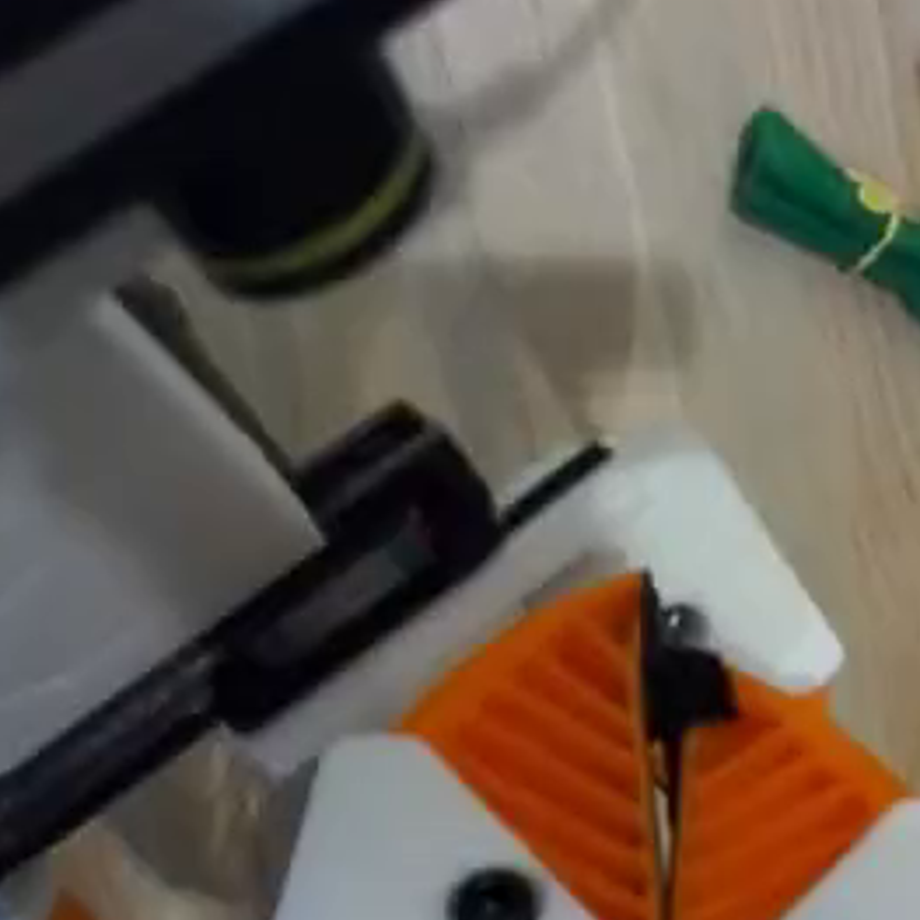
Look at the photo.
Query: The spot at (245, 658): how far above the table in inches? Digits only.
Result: 8
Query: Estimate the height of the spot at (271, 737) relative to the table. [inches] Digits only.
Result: 8
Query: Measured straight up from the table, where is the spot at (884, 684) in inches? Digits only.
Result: 0
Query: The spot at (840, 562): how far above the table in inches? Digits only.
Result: 0
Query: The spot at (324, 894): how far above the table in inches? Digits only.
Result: 11
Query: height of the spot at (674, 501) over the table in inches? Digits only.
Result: 7
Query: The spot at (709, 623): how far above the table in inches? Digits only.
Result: 7
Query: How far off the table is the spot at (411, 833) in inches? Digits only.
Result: 10
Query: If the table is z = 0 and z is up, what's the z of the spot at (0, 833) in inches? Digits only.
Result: 7
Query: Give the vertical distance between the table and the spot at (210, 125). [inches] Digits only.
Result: 12
